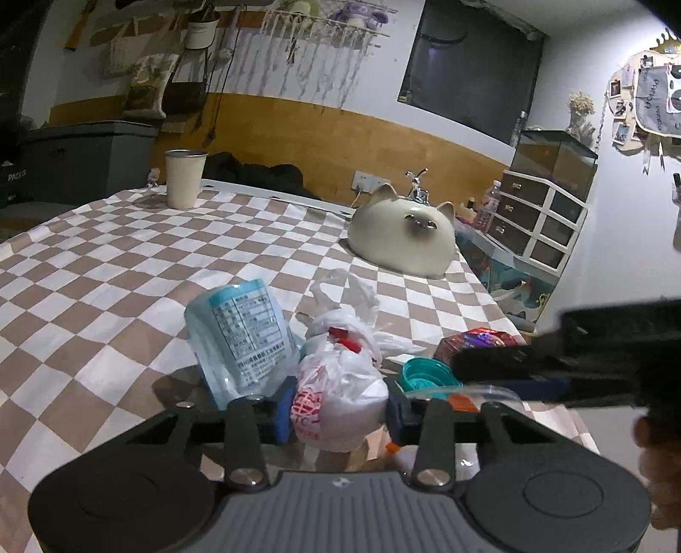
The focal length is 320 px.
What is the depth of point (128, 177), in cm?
112.6
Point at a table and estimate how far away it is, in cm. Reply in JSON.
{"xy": [127, 263], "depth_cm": 29.6}
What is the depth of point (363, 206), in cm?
48.0
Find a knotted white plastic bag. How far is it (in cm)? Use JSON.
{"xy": [341, 383], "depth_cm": 12.3}
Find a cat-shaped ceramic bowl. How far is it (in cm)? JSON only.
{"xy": [404, 238], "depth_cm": 45.0}
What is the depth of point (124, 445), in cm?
6.2
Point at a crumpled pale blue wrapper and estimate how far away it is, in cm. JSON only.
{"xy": [243, 340], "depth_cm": 16.1}
